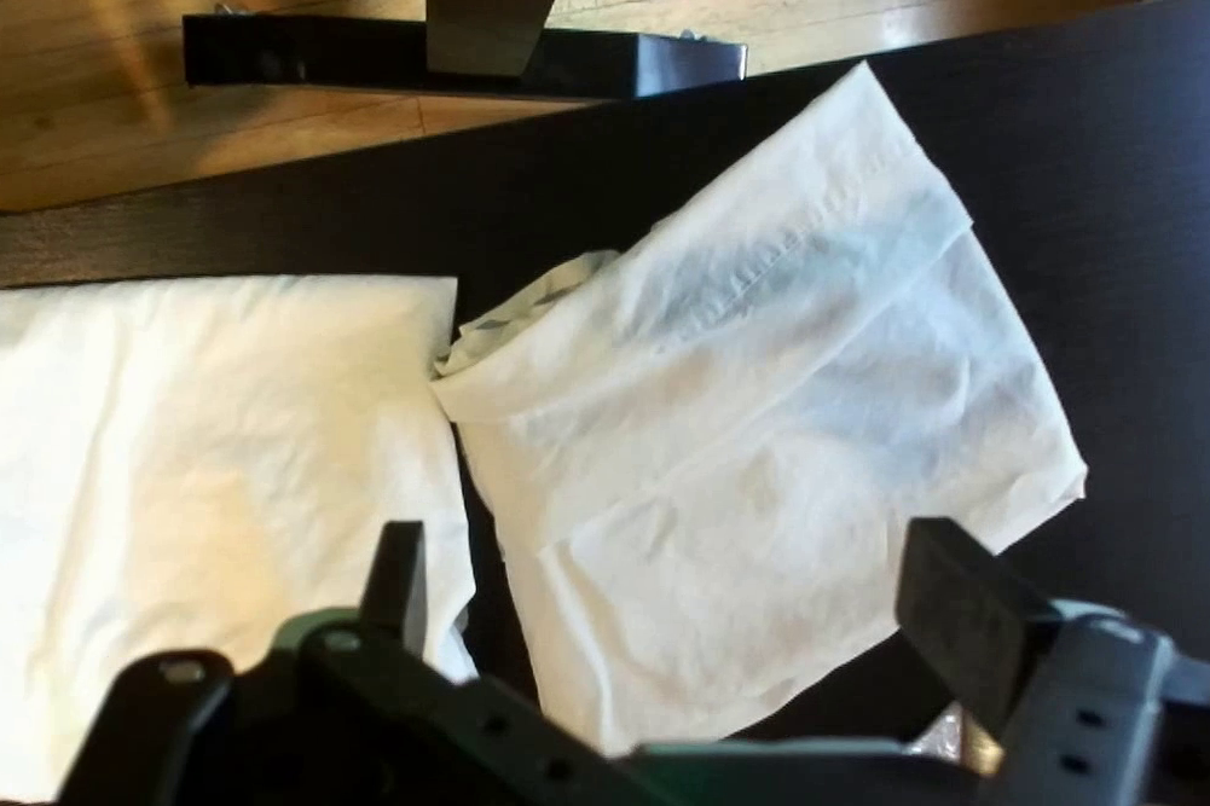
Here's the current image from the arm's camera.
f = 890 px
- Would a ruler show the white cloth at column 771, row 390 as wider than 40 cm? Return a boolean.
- False
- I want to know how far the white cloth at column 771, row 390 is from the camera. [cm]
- 36.8 cm.
